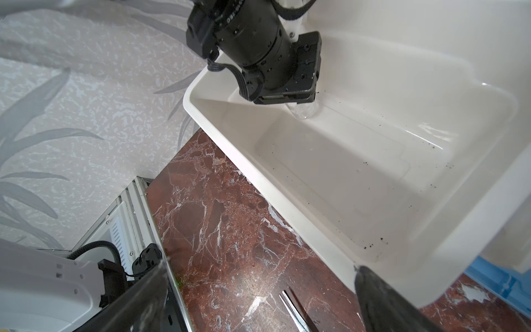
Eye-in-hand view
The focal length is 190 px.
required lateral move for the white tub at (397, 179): right
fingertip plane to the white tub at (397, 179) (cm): 17.3
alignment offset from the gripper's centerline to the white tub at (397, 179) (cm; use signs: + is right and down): [20.5, 5.0]
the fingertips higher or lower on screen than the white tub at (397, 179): lower
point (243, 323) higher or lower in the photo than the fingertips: lower
